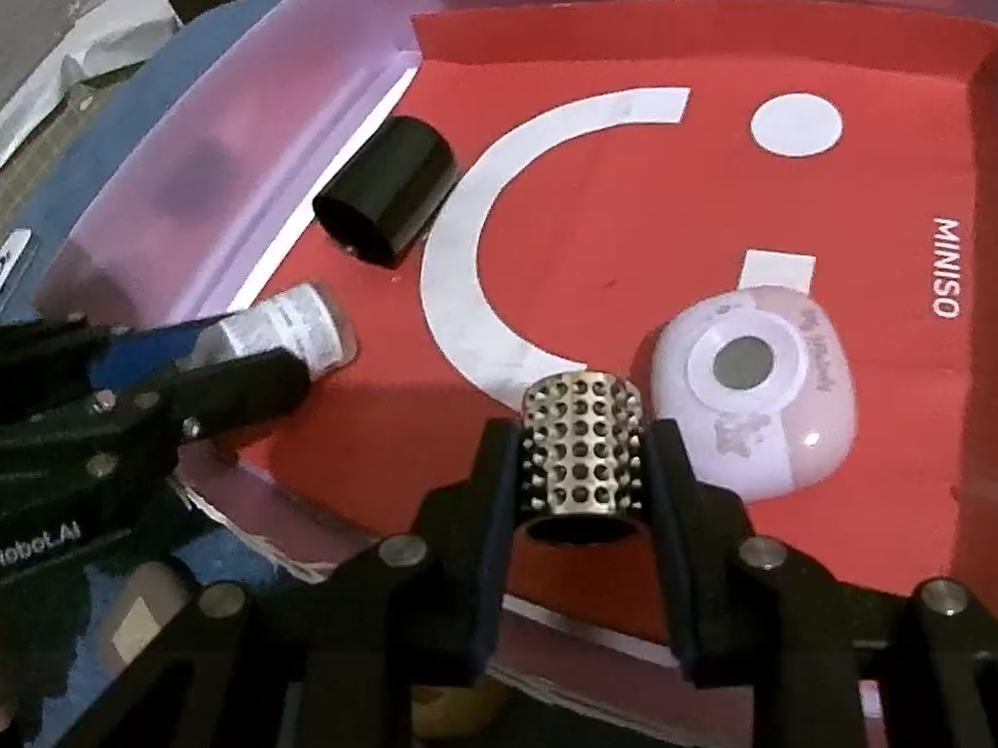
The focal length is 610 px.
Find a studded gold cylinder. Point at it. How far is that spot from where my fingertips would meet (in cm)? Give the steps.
Where the fingertips would meet: at (583, 452), depth ≈ 12.9 cm
Studded gold cylinder: at (579, 417), depth ≈ 11.3 cm
Forward = object depth - fingertip depth = 11.3 - 12.9 = -1.6 cm
Right of the fingertips ≈ -0.1 cm
Down from the fingertips ≈ -1.1 cm
Distance = sqrt(forward^2 + right^2 + down^2) = sqrt((-1.6)^2 + (-0.1)^2 + (-1.1)^2) = 1.9 cm
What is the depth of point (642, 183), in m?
0.20
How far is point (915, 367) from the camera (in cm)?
14.0
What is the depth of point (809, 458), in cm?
11.6
